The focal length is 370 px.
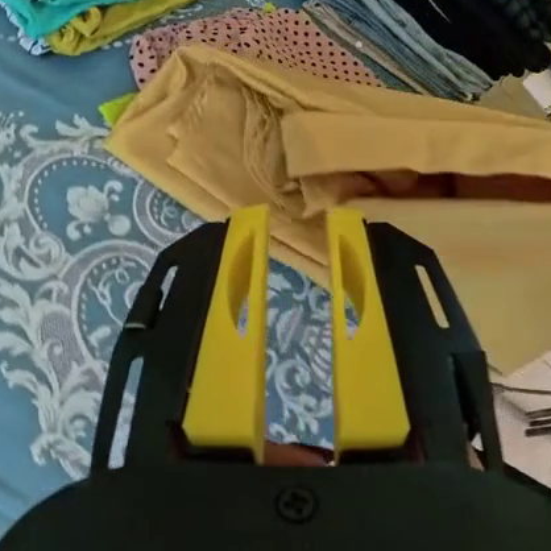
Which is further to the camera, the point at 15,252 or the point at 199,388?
the point at 15,252

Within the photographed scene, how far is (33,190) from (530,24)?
0.73 meters

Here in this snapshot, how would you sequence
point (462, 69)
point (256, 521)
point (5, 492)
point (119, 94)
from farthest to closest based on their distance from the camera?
1. point (462, 69)
2. point (119, 94)
3. point (5, 492)
4. point (256, 521)

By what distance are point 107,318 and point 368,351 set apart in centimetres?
26.2

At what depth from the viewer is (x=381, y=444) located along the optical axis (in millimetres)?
65

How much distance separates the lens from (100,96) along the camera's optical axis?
34.5 cm

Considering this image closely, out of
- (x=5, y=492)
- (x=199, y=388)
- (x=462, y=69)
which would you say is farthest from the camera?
(x=462, y=69)

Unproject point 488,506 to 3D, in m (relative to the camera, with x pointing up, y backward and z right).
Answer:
(-0.039, -0.048, 0.033)

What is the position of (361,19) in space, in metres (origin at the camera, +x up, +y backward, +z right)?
(0.456, -0.551, 0.153)

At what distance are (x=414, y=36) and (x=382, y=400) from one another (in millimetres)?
675

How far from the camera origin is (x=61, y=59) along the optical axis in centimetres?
33.8

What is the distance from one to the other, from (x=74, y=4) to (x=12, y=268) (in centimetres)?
27.1

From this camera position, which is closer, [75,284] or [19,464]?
[19,464]

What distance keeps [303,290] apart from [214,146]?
167 millimetres

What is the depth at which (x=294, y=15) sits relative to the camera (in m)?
0.48

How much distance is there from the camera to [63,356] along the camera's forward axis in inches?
10.36

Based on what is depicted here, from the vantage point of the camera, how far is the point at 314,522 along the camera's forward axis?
0.05m

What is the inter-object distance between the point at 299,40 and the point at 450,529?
0.58 m

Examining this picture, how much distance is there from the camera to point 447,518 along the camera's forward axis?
0.157 ft

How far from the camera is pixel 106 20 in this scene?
0.34m

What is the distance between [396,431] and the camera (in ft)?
0.21

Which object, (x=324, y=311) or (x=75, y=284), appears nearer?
(x=75, y=284)

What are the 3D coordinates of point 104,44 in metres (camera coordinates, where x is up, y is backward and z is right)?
(0.267, -0.359, -0.208)
